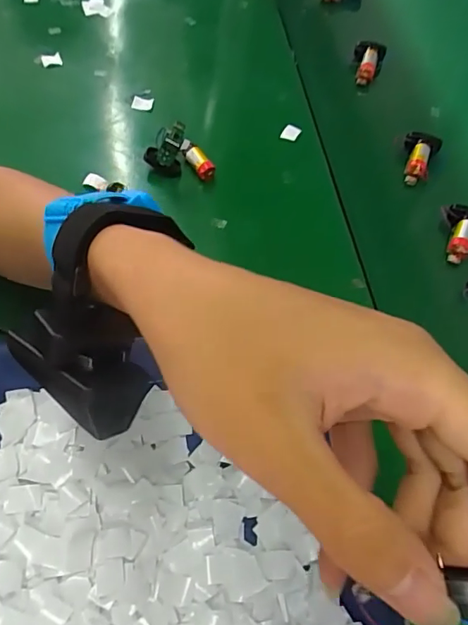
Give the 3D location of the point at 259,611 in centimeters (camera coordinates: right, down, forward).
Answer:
(1.4, 16.7, 27.0)

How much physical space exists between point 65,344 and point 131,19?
48.4cm

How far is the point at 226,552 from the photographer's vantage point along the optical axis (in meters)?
0.28

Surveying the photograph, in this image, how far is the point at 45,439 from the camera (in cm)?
30.9

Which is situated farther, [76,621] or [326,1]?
[326,1]

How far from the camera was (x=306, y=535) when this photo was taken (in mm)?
293

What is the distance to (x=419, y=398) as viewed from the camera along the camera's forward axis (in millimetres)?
128

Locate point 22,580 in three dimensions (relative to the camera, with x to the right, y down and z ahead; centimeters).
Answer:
(-11.6, 14.8, 26.6)

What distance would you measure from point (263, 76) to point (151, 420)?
39.3 cm

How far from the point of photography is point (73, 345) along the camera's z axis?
19.7 cm

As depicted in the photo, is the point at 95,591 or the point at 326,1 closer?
the point at 95,591

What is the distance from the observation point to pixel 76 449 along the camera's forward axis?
311 millimetres

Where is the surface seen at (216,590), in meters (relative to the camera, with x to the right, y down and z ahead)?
(-0.010, 0.156, 0.272)

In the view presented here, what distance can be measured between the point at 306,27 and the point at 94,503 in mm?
573

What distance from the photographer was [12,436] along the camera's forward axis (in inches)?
12.13

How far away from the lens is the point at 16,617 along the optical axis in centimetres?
25.7

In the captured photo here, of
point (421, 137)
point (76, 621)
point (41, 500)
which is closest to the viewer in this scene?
point (76, 621)

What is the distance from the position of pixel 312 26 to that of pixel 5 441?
1.852 ft

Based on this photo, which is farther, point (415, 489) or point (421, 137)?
point (421, 137)

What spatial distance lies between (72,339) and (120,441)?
0.449 ft

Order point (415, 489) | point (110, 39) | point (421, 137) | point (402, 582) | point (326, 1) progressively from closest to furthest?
point (402, 582) < point (415, 489) < point (421, 137) < point (110, 39) < point (326, 1)

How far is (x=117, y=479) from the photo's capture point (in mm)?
298
